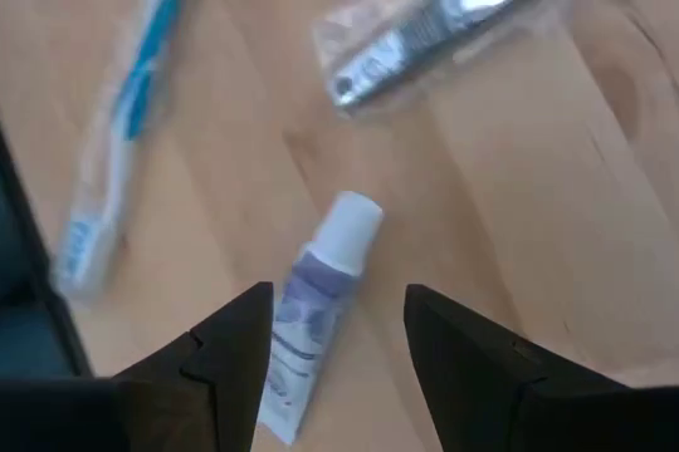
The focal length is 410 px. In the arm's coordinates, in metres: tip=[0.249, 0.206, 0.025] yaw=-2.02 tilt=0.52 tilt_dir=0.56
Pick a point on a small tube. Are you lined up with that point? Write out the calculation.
Small tube: pixel (312, 312)
Where the gripper would land: (382, 274)
Offset right in the picture ≈ -0.017 m
Offset up in the picture ≈ -0.010 m
Picture right, in the arm's axes = (cos(yaw), sin(yaw)) = (cos(-2.02), sin(-2.02)) = (-0.434, -0.901)
Picture up, in the arm's axes = (-sin(yaw), cos(yaw)) = (0.901, -0.434)
Move = offset right × picture right + offset up × picture up = -0.017 × (-0.434, -0.901) + (-0.010) × (0.901, -0.434) = (-0.002, 0.020) m
Goal = tip + move = (0.249, 0.206) + (-0.002, 0.020) = (0.247, 0.226) m
Distance to move = √((-0.002)² + 0.020²) = 0.02010 m
Lined up (within 0.02 m)? 0.02010 ≥ 0.02, so no
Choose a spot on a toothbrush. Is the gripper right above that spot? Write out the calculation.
Toothbrush: pixel (140, 94)
Where the gripper would land: (382, 274)
Offset right in the picture ≈ -0.100 m
Offset up in the picture ≈ 0.067 m
Picture right, in the arm's axes = (cos(yaw), sin(yaw)) = (cos(-2.02), sin(-2.02)) = (-0.434, -0.901)
Picture up, in the arm's axes = (-sin(yaw), cos(yaw)) = (0.901, -0.434)
Move = offset right × picture right + offset up × picture up = -0.100 × (-0.434, -0.901) + 0.067 × (0.901, -0.434) = (0.104, 0.061) m
Goal = tip + move = (0.249, 0.206) + (0.104, 0.061) = (0.353, 0.267) m
Distance to move = √(0.104² + 0.061²) = 0.121 m
Lined up (within 0.02 m)? 0.121 ≥ 0.02, so no
